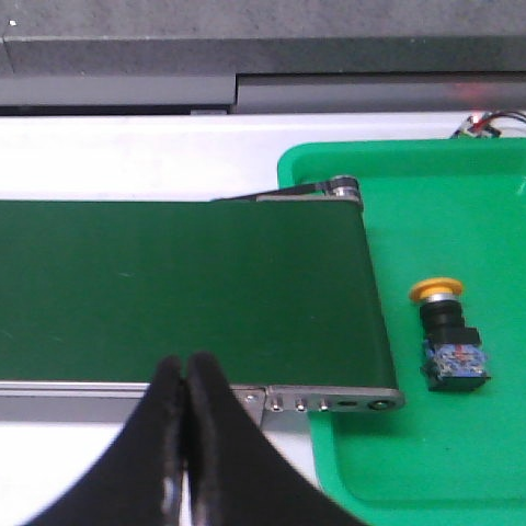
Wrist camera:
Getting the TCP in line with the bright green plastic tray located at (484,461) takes 19.2 centimeters to the right and 18.4 centimeters down.
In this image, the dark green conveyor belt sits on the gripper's left.
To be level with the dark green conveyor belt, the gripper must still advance 23.9 centimeters.
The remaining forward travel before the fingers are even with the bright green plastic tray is 18.9 centimeters.
